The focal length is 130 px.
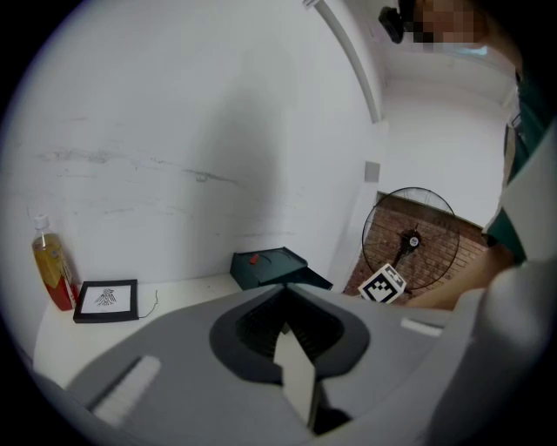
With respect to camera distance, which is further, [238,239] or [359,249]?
[359,249]

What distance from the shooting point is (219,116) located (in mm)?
243

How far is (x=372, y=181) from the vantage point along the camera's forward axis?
3.783ft

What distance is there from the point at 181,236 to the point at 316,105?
672 mm

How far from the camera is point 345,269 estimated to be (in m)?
1.310

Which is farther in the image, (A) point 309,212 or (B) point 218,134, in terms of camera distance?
(A) point 309,212

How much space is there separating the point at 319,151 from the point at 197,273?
0.666 meters

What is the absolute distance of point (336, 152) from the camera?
647mm

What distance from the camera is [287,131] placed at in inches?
15.28

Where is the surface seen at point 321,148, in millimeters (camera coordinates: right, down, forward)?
(194, -341, 542)

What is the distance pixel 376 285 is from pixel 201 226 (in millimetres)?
414

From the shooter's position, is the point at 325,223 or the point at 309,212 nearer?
the point at 309,212

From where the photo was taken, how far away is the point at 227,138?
0.277 meters

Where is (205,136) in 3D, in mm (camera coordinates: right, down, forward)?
(-166, -194, 242)

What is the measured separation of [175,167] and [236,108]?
206 millimetres

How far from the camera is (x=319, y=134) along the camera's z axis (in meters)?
0.505

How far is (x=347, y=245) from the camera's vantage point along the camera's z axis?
1.317 metres

